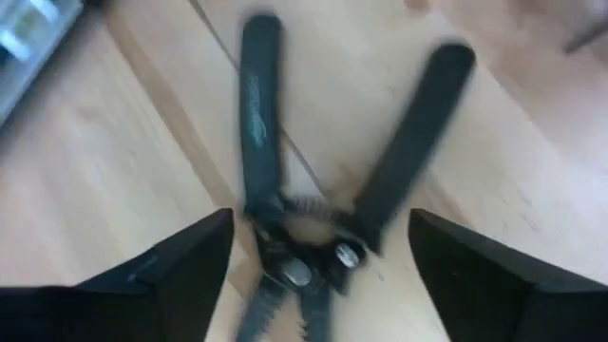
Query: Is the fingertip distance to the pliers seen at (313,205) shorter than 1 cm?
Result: Nope.
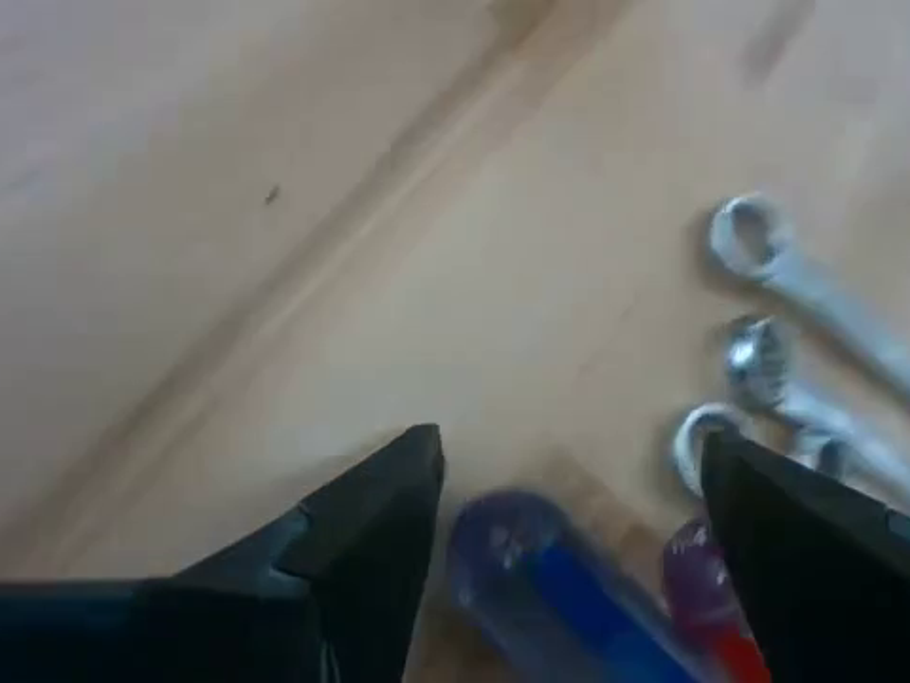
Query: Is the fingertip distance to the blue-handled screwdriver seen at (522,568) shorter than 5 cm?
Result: Yep.
